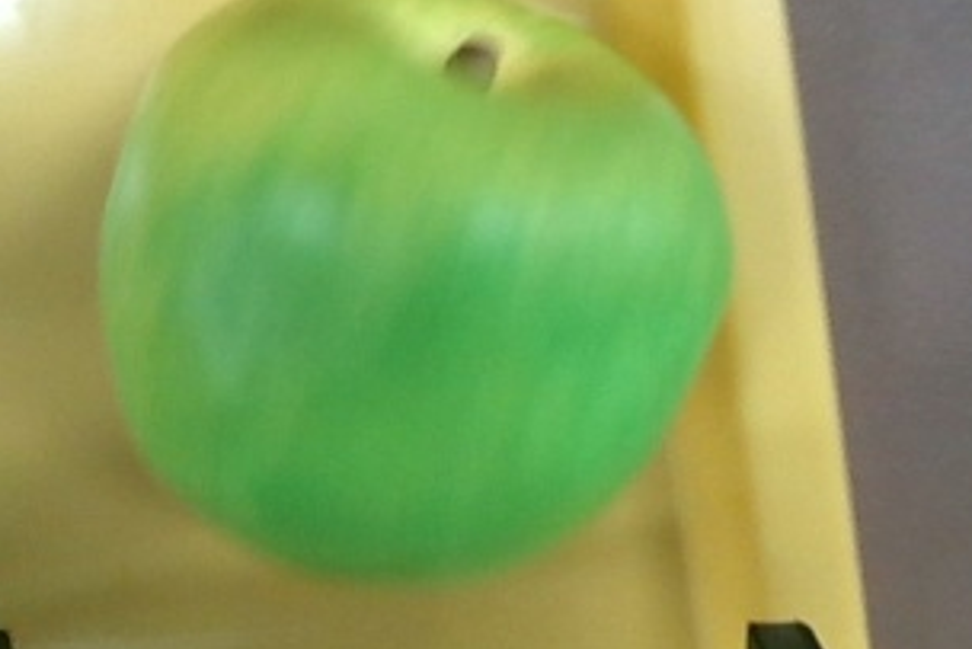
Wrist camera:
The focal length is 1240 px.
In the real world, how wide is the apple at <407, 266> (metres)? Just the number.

0.075

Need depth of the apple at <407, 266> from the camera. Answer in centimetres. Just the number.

13.6

